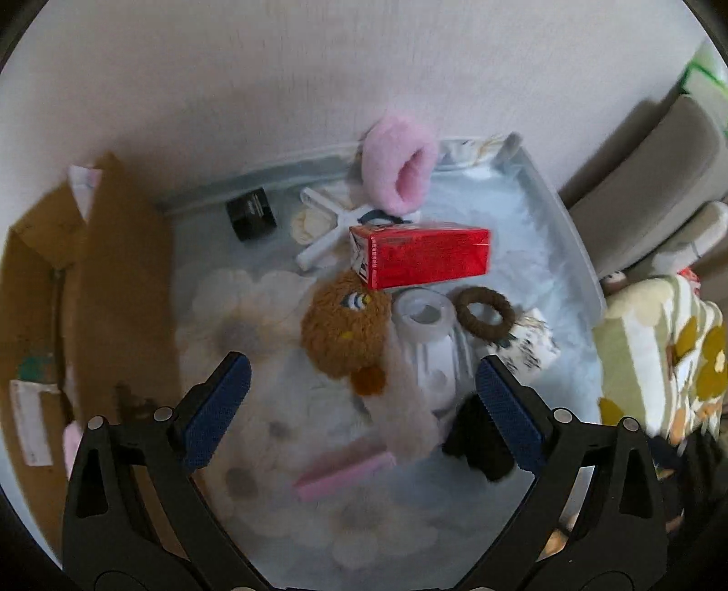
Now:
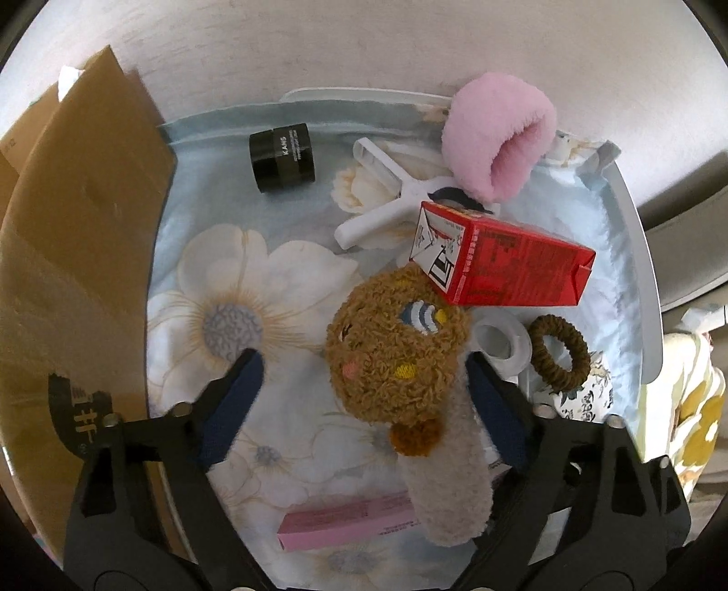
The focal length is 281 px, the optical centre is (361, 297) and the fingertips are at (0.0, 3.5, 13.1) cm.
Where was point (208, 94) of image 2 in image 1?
[187, 175]
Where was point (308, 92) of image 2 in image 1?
[258, 162]
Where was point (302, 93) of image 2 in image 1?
[255, 164]
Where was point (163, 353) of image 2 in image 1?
[192, 367]
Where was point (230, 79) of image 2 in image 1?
[201, 162]
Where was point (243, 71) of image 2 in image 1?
[209, 155]
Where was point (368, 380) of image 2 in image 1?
[326, 346]
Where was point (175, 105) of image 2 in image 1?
[164, 187]
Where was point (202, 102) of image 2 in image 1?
[184, 181]
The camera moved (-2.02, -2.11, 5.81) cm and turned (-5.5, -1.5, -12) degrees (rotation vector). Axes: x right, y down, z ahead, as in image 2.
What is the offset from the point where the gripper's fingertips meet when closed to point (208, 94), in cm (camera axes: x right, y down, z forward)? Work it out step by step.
Match in image 1: (187, 175)
Lens distortion: too large to triangulate
Depth ~ 12.4 cm
Right of the camera ~ -9.9 cm
Down from the camera ~ -13.1 cm
Offset = (right, down, depth) - fingertips = (-9.9, -13.1, 12.4) - (0.0, 3.5, 13.1) = (-9.9, -16.6, -0.7) cm
Between the fingers? no
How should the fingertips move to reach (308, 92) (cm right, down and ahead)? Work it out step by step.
Match in image 1: (258, 162)
Lens distortion: too large to triangulate
Depth ~ 14.8 cm
Right of the camera ~ -3.6 cm
Down from the camera ~ -13.8 cm
Offset = (right, down, depth) - fingertips = (-3.6, -13.8, 14.8) - (0.0, 3.5, 13.1) = (-3.6, -17.3, 1.7) cm
Between the fingers? no
